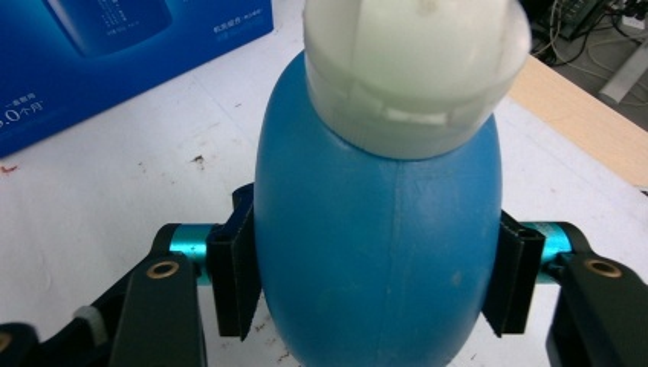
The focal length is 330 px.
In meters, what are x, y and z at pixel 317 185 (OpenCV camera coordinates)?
(-0.001, 0.001, 0.065)

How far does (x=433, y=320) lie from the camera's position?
0.227 ft

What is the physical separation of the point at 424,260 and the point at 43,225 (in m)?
0.26

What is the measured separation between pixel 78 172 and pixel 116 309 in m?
0.23

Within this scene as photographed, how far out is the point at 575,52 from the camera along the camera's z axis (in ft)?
4.23

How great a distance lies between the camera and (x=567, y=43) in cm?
130.9

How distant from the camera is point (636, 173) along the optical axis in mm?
288

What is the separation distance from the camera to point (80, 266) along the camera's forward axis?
0.21 meters

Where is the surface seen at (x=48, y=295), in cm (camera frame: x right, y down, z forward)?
(-16.9, 6.9, 20.3)

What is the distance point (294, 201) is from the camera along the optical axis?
67 millimetres

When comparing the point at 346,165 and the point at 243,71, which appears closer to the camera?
the point at 346,165

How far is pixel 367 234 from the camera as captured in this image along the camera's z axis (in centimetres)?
6.4

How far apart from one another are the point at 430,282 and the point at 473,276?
11mm

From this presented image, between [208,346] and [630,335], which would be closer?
[630,335]

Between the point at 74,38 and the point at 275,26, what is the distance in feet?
0.56

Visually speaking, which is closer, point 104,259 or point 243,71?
point 104,259

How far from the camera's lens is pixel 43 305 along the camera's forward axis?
0.20m

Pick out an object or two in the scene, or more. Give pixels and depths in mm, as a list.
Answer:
- white cap (413,69): 53 mm
- blue bottle (375,253): 65 mm
